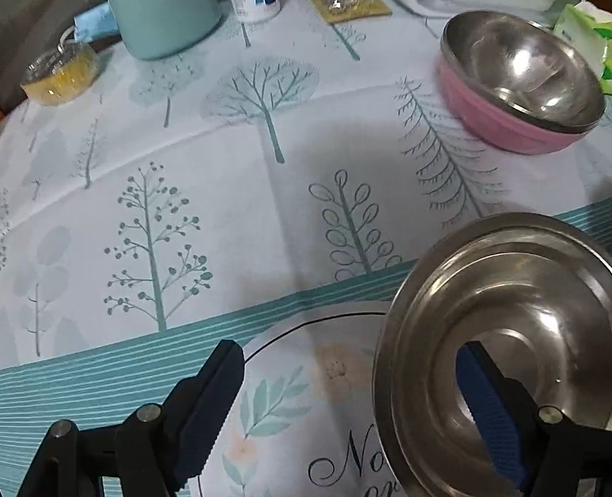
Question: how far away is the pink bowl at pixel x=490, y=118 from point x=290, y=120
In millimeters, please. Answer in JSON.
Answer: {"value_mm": 138}

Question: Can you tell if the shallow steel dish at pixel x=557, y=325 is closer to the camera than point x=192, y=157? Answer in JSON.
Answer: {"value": true}

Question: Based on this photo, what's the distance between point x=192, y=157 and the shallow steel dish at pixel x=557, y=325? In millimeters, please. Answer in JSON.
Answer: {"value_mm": 263}

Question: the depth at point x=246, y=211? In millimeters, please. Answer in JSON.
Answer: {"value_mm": 208}

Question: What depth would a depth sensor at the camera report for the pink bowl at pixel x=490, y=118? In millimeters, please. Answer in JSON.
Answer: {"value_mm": 165}

